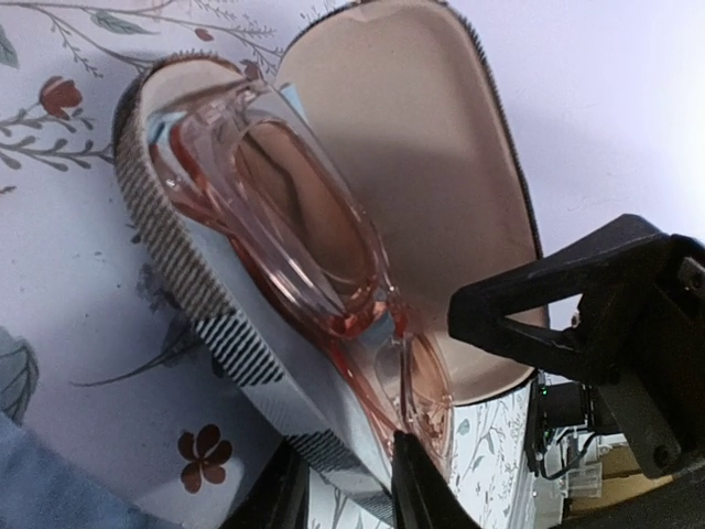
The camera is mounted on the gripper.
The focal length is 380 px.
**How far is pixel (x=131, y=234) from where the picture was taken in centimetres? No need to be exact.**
8cm.

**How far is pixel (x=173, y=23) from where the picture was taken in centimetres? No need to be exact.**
10cm.

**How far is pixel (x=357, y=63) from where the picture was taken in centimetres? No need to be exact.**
9cm.

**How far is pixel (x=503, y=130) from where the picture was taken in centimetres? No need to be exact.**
10cm.

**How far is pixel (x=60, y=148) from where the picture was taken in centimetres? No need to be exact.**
6cm.

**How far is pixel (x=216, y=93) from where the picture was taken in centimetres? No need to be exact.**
7cm.

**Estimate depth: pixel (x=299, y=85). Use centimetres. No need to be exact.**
10cm.

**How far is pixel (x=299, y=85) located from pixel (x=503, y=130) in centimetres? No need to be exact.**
6cm.

